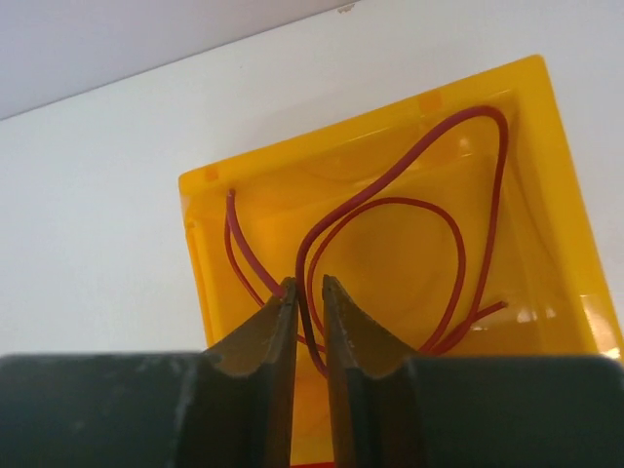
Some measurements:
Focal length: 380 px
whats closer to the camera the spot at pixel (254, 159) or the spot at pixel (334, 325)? the spot at pixel (334, 325)
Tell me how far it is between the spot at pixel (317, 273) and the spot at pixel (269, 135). 9 cm
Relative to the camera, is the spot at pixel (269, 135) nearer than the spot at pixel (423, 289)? no
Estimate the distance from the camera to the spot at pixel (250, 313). 22 cm
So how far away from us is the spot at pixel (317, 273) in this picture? 22 cm
